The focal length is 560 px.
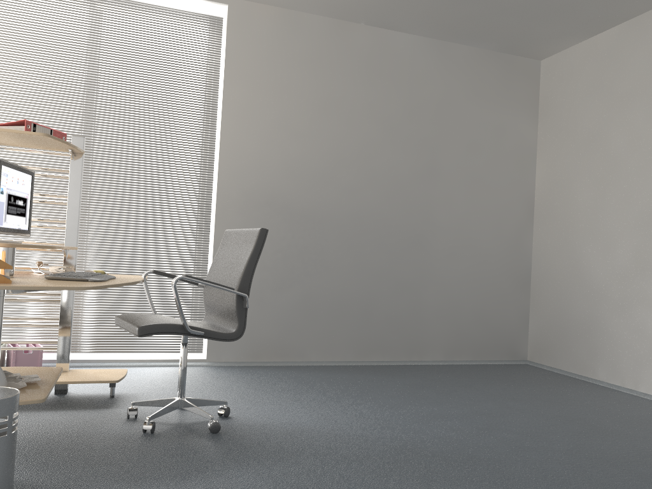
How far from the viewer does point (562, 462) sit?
2673 mm

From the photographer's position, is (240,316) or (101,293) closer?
(240,316)

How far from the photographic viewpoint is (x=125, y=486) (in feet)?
6.98

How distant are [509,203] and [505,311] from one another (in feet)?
3.41

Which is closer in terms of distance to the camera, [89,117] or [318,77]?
[89,117]

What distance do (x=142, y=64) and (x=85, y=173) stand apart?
3.18 ft

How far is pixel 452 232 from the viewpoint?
5260mm

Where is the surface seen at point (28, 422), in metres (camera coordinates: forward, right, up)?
(2.83, -1.49, -0.89)

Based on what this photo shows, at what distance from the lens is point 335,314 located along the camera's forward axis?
4872mm

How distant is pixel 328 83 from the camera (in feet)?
16.0

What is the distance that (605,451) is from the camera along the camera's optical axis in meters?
2.88

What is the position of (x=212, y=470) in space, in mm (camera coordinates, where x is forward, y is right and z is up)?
(2338, -468, -935)

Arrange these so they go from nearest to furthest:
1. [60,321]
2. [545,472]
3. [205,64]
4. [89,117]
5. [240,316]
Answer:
1. [545,472]
2. [240,316]
3. [60,321]
4. [89,117]
5. [205,64]

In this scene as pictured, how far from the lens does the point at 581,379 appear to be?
482 cm

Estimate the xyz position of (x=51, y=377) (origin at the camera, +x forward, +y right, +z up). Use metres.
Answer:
(2.62, -1.27, -0.62)

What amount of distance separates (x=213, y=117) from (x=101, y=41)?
1.00m

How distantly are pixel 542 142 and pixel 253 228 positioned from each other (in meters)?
3.62

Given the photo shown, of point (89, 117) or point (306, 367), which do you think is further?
point (306, 367)

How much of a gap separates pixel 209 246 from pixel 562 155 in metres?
3.31

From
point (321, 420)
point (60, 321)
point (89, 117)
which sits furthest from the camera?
point (89, 117)

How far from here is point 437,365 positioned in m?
5.10

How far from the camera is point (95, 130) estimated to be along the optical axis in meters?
4.33

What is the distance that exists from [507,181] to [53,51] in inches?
160
